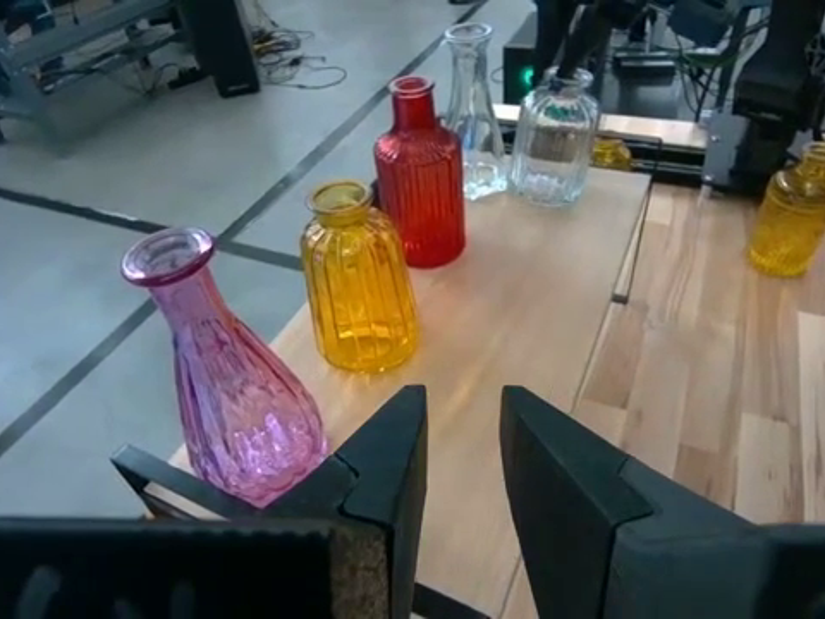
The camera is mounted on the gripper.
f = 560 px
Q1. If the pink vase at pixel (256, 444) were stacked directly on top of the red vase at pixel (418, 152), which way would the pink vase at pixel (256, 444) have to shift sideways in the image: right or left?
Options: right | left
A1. right

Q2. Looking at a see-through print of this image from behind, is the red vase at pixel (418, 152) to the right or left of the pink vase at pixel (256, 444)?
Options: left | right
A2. left

